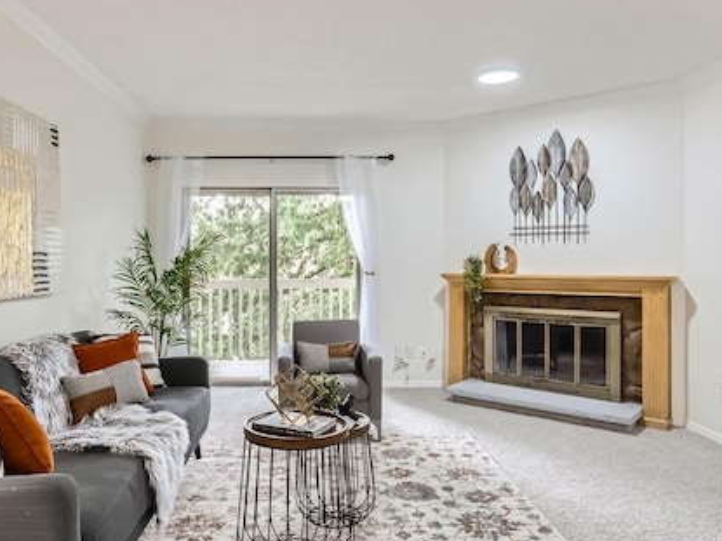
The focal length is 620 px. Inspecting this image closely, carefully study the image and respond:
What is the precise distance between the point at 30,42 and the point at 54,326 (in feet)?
5.12

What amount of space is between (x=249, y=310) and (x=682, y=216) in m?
3.61

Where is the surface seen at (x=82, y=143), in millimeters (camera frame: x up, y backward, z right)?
(819, -3921, -1798)

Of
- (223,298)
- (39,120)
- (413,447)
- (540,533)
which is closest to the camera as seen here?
(540,533)

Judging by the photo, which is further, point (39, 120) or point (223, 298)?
point (223, 298)

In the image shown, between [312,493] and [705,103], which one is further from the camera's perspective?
[705,103]

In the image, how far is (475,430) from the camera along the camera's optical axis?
4.38m

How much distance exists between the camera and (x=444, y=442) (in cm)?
408

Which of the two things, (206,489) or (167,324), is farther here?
(167,324)

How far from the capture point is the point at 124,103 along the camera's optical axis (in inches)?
185

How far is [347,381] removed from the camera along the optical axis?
4134 mm

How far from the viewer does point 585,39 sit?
3.60 m

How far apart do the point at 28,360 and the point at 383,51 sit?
8.41 feet

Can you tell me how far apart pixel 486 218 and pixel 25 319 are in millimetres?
3738

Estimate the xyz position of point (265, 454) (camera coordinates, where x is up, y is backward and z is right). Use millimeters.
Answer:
(-1134, -3812, -592)

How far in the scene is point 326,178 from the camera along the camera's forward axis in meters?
5.72

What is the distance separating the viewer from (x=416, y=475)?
346cm

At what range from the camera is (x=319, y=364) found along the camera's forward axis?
4478mm

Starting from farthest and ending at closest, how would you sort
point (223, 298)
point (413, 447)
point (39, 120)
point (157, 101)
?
point (223, 298) > point (157, 101) > point (413, 447) > point (39, 120)

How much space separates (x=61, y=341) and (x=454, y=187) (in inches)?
143

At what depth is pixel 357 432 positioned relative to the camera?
8.99 feet

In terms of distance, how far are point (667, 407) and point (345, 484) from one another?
8.41 feet

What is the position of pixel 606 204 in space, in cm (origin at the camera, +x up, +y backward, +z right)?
(51, -489, 187)
